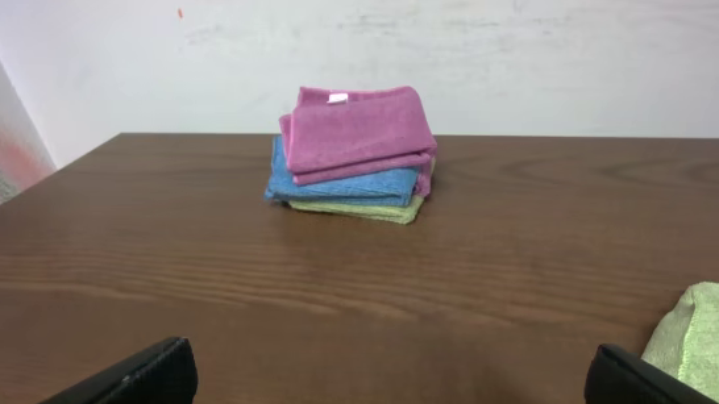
1. Work out how far the spot at column 531, row 248 is from the camera's viewpoint. (in centimetres)
38
2. Depth check: which is nearer the camera, the spot at column 620, row 176 or the spot at column 63, row 80?
spot at column 620, row 176
3. How much distance separates the camera from the spot at column 158, row 173 in centimetres?
59
4. Looking at this photo, what's the depth of the spot at column 607, row 296 in centimetres?
32
5. Who's closer to the camera, the spot at column 223, row 125 or the spot at column 240, row 188?
spot at column 240, row 188
